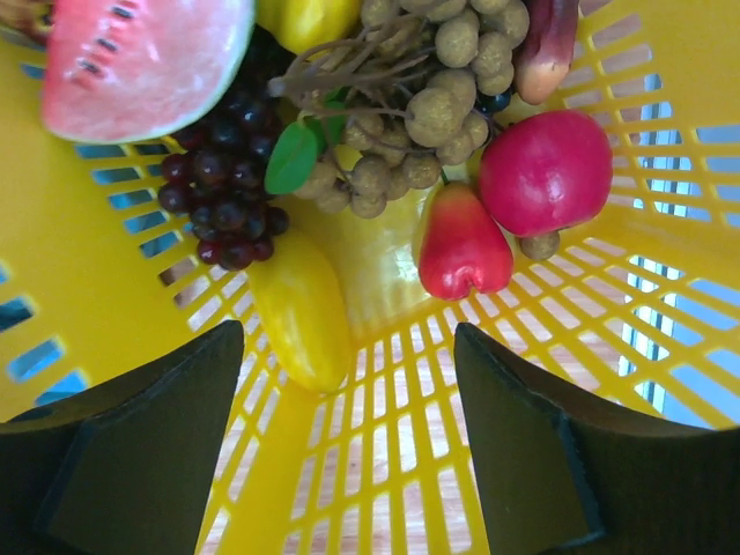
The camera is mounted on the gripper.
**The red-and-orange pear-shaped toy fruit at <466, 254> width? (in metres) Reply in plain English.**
The width of the red-and-orange pear-shaped toy fruit at <466, 254> is 0.054 m.

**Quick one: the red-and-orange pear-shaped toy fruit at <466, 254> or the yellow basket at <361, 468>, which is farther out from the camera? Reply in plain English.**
Comparing how far the yellow basket at <361, 468> and the red-and-orange pear-shaped toy fruit at <466, 254> are from the camera, the farther is the red-and-orange pear-shaped toy fruit.

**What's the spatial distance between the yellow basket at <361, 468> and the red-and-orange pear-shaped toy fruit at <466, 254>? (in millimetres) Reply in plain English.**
From the yellow basket at <361, 468> to the red-and-orange pear-shaped toy fruit at <466, 254> it is 142 mm.

